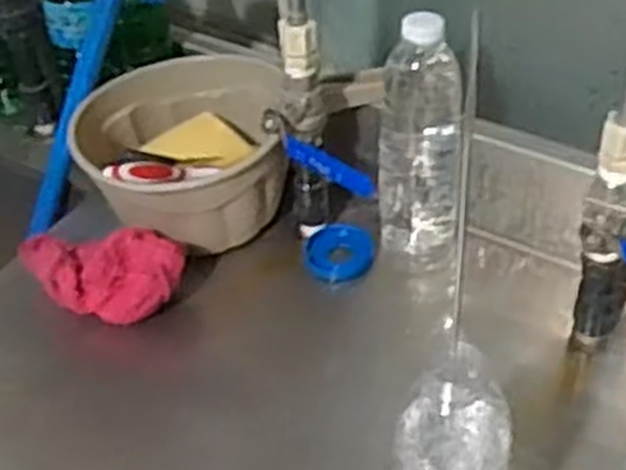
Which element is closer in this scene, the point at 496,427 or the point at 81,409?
the point at 496,427

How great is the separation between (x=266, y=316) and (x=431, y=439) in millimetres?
336

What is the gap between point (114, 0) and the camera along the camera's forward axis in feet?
2.458

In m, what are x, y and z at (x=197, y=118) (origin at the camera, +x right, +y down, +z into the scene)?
(-0.103, -0.105, 0.864)

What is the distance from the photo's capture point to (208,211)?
76.5 centimetres

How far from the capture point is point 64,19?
87.4 centimetres

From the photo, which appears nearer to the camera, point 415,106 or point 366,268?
point 415,106

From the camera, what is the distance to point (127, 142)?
85.9 centimetres

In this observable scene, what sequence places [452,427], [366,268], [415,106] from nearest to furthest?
[452,427] < [415,106] < [366,268]

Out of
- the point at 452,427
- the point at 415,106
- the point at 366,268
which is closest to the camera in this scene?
the point at 452,427

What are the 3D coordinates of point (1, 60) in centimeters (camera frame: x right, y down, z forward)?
(-30.9, -17.5, 98.1)

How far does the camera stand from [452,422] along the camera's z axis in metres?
0.485

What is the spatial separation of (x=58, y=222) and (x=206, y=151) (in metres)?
0.166

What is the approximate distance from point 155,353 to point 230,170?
16.2cm

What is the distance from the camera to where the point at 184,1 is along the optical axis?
1.057 m

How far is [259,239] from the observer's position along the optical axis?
0.833 m

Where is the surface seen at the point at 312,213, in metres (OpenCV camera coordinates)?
(0.000, -0.018, 0.812)

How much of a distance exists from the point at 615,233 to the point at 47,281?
42.9cm

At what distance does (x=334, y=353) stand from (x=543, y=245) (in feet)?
0.642

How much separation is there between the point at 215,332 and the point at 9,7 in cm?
34.9

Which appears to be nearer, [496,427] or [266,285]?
[496,427]

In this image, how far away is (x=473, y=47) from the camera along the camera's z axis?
82.5 centimetres

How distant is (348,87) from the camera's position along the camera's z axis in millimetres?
798
